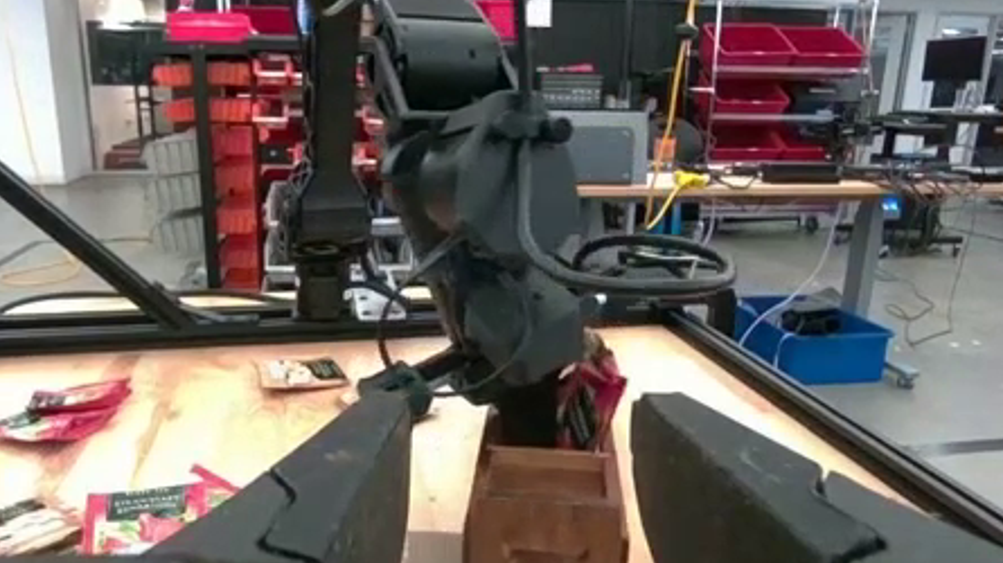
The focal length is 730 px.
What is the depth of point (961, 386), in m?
2.88
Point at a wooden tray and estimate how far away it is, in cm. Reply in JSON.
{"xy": [546, 528], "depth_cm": 35.7}
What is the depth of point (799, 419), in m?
0.59
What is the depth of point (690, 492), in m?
0.08
